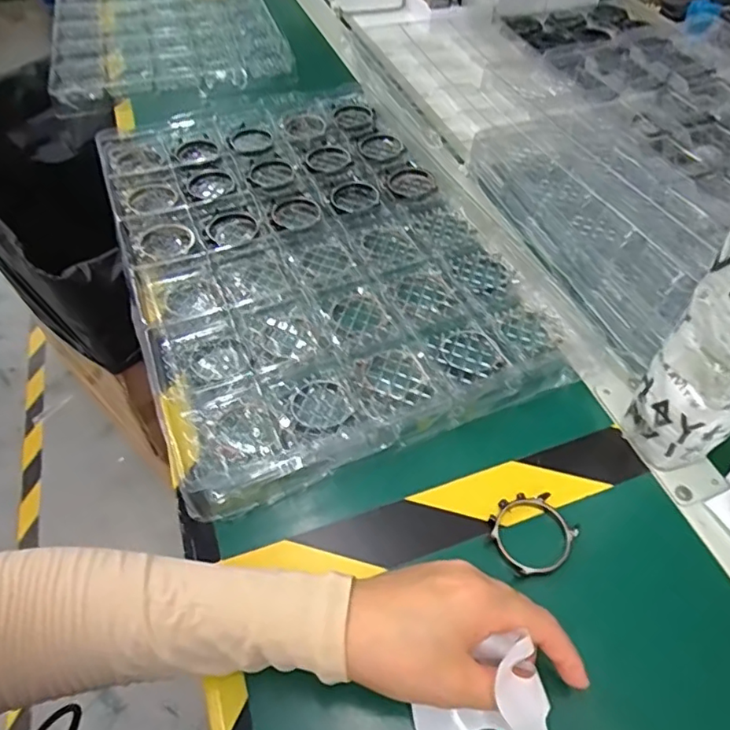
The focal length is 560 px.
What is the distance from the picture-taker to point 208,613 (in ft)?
0.866

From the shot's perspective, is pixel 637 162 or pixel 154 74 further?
pixel 154 74

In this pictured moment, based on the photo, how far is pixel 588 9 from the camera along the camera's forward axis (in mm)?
869

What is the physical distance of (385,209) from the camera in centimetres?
52.5

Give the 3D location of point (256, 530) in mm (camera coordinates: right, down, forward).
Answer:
(-71, 107, 363)

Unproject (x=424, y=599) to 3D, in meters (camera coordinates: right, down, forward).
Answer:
(0.028, 0.109, 0.261)

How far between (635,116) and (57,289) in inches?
26.99

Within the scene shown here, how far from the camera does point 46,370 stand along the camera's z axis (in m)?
1.384

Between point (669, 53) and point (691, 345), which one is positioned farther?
point (669, 53)

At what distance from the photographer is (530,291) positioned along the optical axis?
452 mm

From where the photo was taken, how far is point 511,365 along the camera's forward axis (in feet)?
1.318

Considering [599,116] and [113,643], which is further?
[599,116]

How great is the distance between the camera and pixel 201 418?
1.234 ft

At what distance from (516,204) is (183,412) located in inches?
13.54

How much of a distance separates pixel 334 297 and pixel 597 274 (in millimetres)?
212

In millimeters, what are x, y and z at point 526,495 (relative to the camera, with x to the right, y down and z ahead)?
(102, 82, 355)

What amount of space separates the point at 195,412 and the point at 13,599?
14.5 cm

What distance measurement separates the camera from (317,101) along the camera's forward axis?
644mm

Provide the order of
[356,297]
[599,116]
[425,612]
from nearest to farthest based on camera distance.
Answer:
1. [425,612]
2. [356,297]
3. [599,116]

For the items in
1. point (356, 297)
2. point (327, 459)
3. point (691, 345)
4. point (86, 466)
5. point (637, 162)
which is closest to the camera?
point (691, 345)

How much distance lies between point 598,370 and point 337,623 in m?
0.273

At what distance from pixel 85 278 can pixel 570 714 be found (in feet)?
2.183

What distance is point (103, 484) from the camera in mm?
1268
